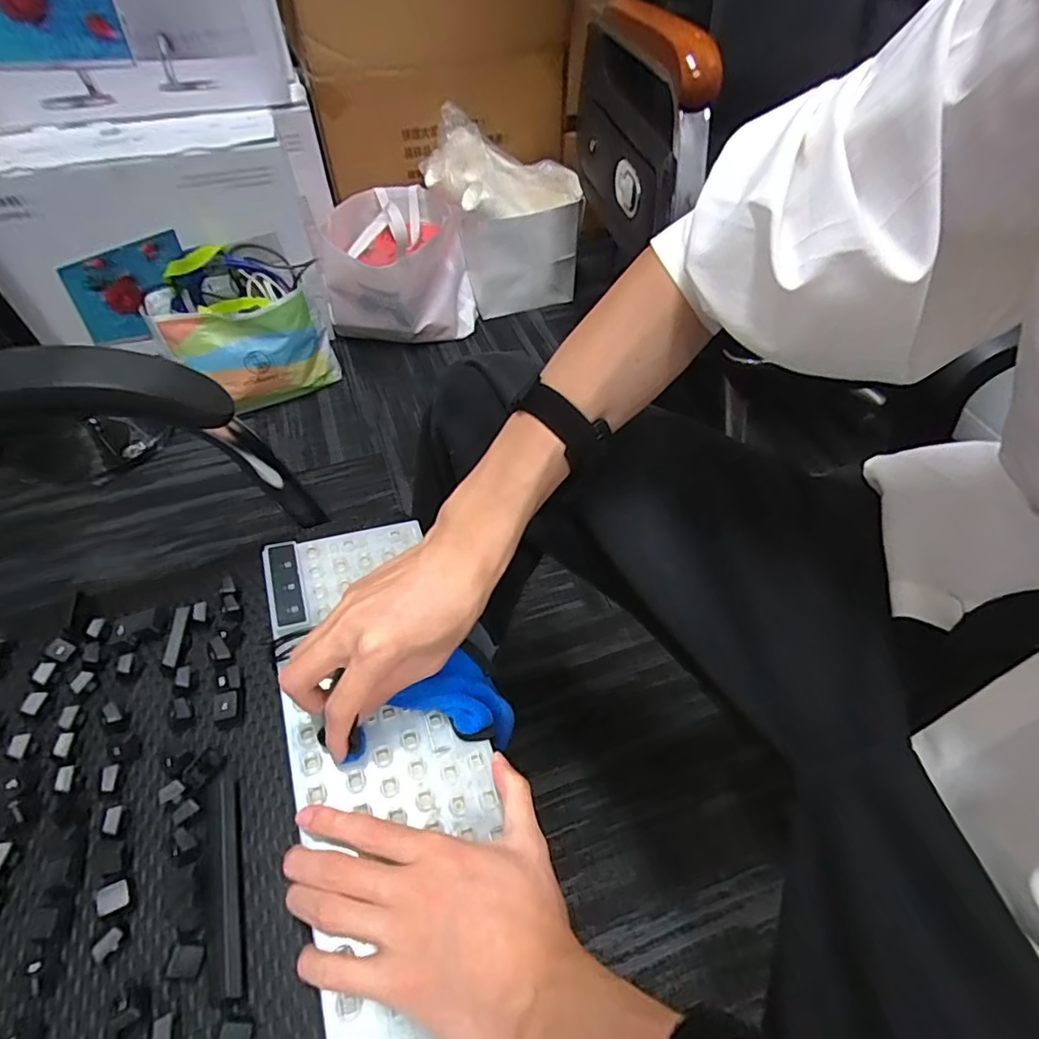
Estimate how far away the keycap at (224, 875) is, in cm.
33.8
